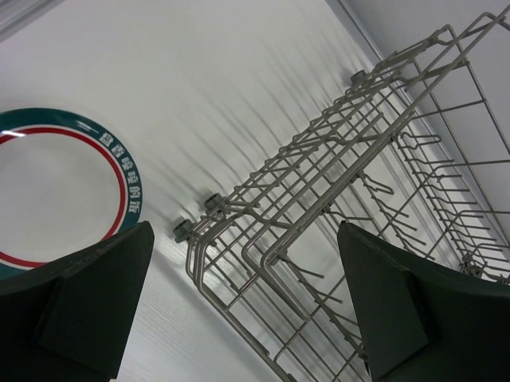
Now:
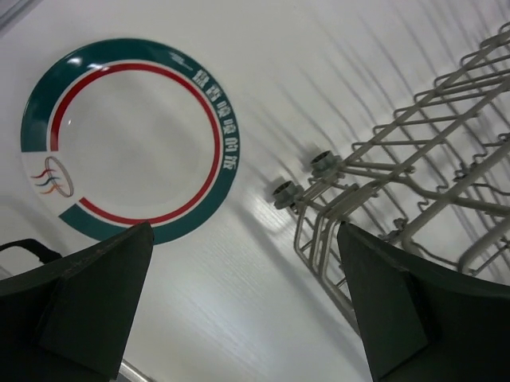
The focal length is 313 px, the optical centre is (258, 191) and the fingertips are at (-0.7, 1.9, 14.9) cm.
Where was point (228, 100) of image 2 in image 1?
[130, 156]
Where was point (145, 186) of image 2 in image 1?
[55, 231]
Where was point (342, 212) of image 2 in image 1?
[211, 237]
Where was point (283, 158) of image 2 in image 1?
[182, 201]
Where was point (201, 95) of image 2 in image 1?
[107, 152]
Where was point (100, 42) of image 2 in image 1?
[12, 111]
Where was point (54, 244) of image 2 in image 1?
out of view
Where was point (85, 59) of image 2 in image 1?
out of view
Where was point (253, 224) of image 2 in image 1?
[159, 259]
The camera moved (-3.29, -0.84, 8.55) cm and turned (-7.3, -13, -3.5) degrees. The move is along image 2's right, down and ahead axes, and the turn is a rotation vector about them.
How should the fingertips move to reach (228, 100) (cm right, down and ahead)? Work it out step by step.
Match in image 1: (130, 156)
Lens distortion: small
Corrected for the turn = (130, 156) rotated by (7.3, 13, 3.5) degrees = (209, 113)
Disparity in x = 209 - 228 = -19 px
Pixels from centre = 209 - 258 = -49 px
Depth = (focal length × move right - pixels from centre × move ahead) / disparity = (313 × (-3.29) - (-49) × 8.55) / (-19) = (-1029.77 - (-418.95)) / (-19) = -610.82 / (-19) = 32.1 cm
Right of the camera = (x - centre x) × depth / focal length = (228 - 258) × 32.1 / 313 = -3.1 cm
Down from the camera = (y - centre y) × depth / focal length = (100 - 191) × 32.1 / 313 = -9.3 cm
From the fingertips = (right, down, depth) - fingertips = (-3.1, -9.3, 32.1) - (-0.7, 1.9, 14.9) = (-2.4, -11.2, 17.2) cm
Would closing now pinch that exact spot? no
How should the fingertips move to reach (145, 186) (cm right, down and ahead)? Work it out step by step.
Match in image 1: (55, 231)
Lens distortion: small
Corrected for the turn = (55, 231) rotated by (7.3, 13, 3.5) degrees = (144, 180)
Disparity in y = 180 - 186 = -6 px, too small to triangulate
Depth by eye ≈ 31.6 cm
Right of the camera = (x - centre x) × depth / focal length = (145 - 258) × 31.6 / 313 = -11.4 cm
Down from the camera = (y - centre y) × depth / focal length = (186 - 191) × 31.6 / 313 = -0.5 cm
From the fingertips = (right, down, depth) - fingertips = (-11.4, -0.5, 31.6) - (-0.7, 1.9, 14.9) = (-10.7, -2.4, 16.7) cm
Would closing now pinch that exact spot? no
